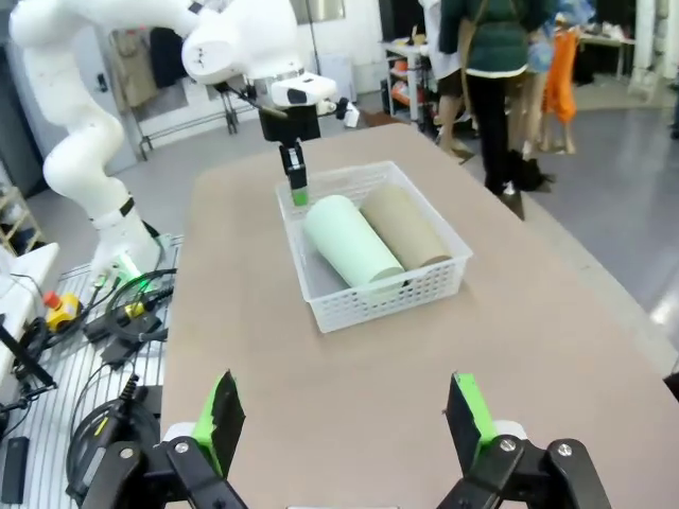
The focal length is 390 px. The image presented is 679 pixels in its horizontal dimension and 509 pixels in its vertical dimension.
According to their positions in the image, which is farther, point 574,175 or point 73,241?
point 73,241

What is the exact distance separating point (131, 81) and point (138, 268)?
10.135 feet

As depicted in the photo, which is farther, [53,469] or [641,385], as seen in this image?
[53,469]

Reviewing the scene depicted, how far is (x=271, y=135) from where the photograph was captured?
53.4 centimetres

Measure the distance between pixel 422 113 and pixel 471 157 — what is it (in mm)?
585

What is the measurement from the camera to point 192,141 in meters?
3.60

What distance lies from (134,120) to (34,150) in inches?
70.77

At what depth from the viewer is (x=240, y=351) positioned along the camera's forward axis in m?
0.47

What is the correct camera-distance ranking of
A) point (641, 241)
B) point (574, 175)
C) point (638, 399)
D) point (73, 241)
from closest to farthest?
point (638, 399) → point (641, 241) → point (574, 175) → point (73, 241)

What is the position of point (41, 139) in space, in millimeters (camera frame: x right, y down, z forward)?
(-3124, -1308, 2951)

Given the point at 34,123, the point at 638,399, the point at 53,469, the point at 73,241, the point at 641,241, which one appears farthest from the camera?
the point at 34,123

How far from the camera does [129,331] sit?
699 millimetres

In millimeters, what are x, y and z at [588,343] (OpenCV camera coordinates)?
(300, 95, 401)

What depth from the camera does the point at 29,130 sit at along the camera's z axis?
134.84 inches

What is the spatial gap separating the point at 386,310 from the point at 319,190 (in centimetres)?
27.0

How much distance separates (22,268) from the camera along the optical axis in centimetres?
89.5

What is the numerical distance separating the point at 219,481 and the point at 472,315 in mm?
434

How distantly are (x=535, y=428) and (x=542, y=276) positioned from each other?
23.4 centimetres

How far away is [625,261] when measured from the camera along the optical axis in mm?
1576

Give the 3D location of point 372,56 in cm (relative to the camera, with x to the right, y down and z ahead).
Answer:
(29.7, -212.9, 352.1)

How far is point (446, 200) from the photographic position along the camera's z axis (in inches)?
26.07

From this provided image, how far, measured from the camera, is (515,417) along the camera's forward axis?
1.160 ft

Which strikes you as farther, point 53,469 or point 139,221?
point 139,221
